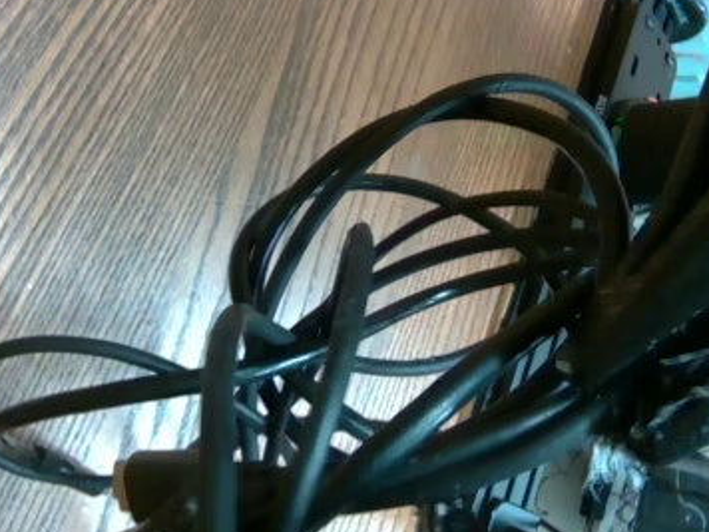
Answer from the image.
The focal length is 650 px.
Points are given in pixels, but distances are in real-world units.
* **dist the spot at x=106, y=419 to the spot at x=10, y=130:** 103 mm.
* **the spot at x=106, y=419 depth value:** 226 mm.
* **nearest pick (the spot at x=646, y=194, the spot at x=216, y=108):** The spot at x=216, y=108.
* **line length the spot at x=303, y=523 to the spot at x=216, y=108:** 196 mm.
